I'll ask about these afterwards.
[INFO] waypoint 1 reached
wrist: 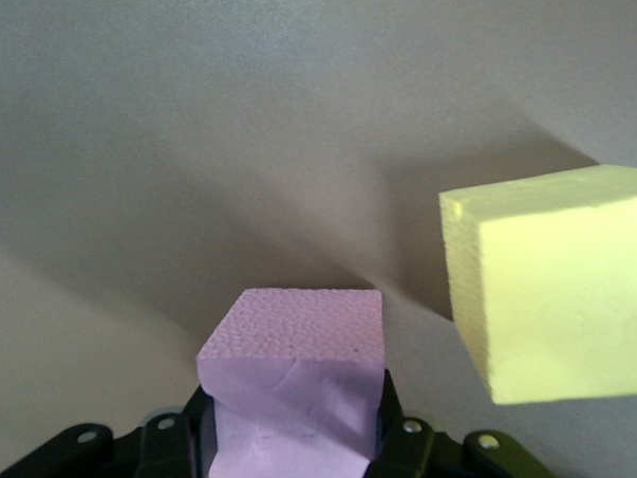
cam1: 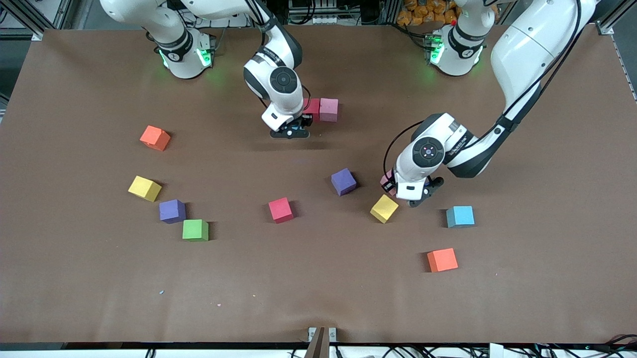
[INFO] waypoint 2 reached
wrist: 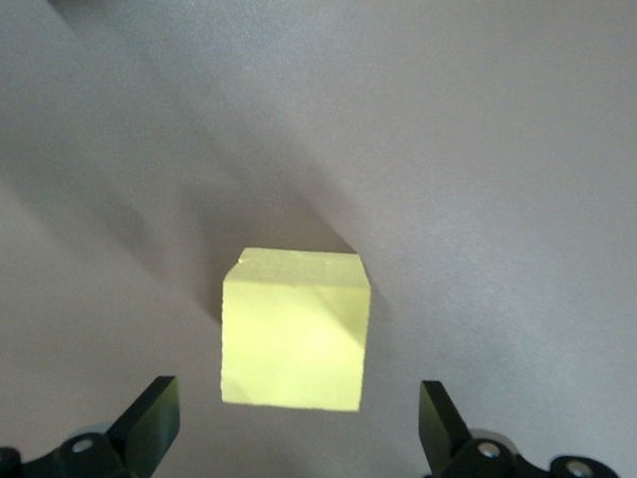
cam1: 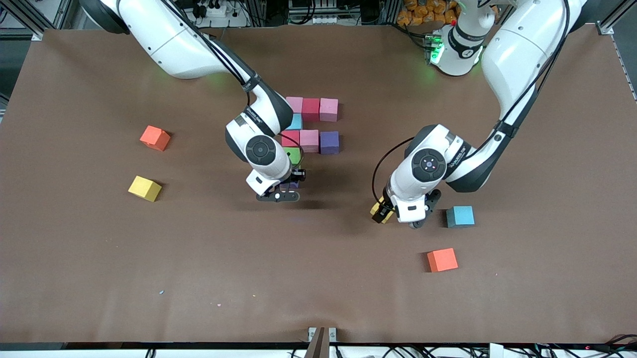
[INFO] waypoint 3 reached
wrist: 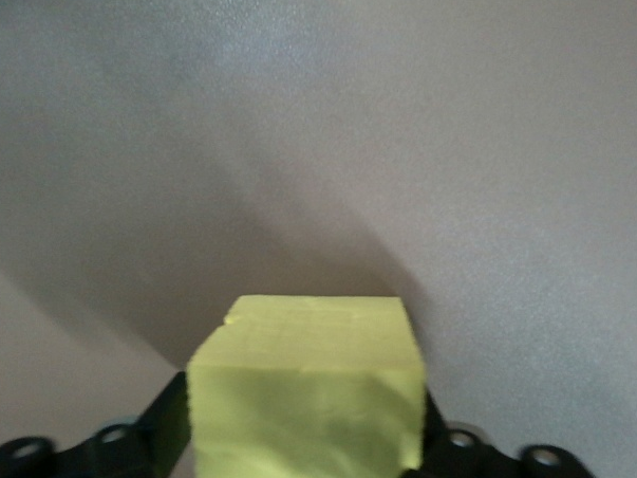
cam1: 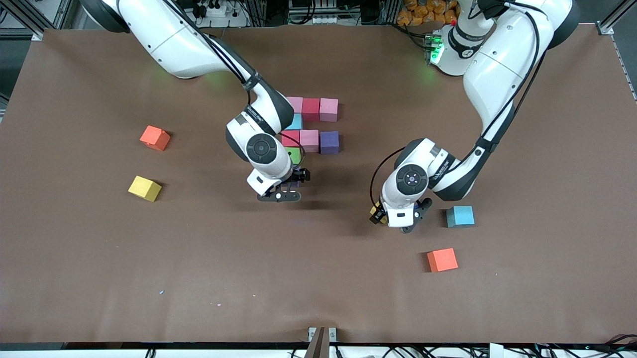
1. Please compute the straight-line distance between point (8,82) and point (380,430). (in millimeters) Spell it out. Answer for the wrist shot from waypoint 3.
one hundred eighty millimetres
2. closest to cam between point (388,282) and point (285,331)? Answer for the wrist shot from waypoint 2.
point (285,331)
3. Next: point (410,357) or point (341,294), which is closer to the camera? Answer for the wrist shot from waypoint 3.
point (410,357)
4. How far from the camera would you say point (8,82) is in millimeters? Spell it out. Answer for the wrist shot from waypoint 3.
one hundred fifty-seven millimetres
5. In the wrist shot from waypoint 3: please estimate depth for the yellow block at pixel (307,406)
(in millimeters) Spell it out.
one hundred five millimetres
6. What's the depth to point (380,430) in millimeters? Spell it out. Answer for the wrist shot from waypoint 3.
one hundred five millimetres
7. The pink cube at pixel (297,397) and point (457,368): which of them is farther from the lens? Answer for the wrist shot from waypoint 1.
point (457,368)
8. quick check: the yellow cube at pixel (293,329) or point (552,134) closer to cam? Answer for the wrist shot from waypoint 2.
the yellow cube at pixel (293,329)
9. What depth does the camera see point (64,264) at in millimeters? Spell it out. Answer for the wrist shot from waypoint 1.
one hundred ninety-five millimetres
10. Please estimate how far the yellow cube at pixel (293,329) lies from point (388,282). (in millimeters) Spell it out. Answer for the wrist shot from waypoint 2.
seventy-eight millimetres
